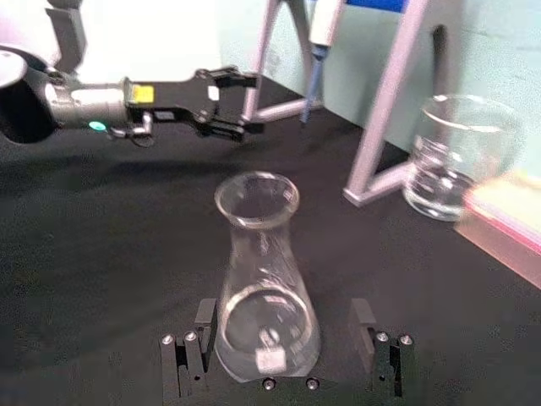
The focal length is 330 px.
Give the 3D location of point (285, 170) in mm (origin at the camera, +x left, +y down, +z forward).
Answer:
(-24, -47, 478)

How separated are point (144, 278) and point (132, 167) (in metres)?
0.23

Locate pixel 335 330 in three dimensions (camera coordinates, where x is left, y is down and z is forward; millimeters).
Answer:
(-56, 107, 279)

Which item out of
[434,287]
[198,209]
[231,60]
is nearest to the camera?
[434,287]

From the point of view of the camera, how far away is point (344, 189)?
0.44 m

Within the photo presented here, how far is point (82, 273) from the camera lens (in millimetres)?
336

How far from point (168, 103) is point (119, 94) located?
50mm

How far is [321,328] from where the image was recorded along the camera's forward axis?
0.28 meters

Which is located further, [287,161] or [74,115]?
[287,161]

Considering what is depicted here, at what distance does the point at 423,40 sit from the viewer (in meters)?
0.32

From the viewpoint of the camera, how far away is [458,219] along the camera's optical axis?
1.223 ft

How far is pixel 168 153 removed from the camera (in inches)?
20.71

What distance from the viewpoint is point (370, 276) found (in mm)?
323

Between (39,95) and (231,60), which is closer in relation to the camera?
(39,95)

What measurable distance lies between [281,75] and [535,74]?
0.52 m

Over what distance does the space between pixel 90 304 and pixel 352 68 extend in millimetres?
512

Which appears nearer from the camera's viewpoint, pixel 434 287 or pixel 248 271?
pixel 248 271

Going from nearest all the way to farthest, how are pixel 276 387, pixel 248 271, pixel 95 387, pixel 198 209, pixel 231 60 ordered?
pixel 276 387 < pixel 248 271 < pixel 95 387 < pixel 198 209 < pixel 231 60

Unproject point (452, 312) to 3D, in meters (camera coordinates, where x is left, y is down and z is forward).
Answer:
(-0.160, 0.095, 0.287)

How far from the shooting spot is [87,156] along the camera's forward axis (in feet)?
1.74

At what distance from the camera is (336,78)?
1.985 feet

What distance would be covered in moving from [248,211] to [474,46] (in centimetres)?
35.2

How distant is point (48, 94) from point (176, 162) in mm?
196
